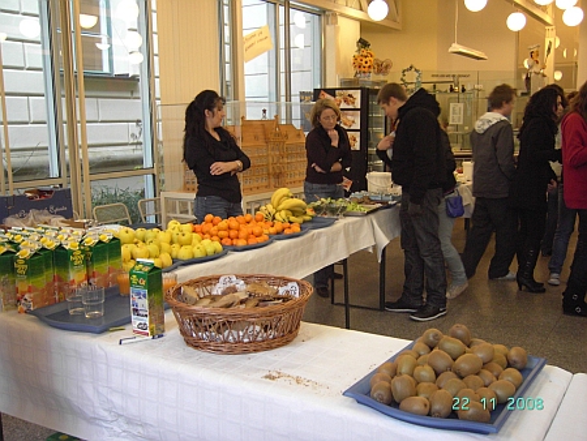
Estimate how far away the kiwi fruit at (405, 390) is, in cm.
135.1
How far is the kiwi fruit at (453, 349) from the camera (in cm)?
149.3
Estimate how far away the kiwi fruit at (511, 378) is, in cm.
142.3
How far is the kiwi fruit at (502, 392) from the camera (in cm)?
135.6
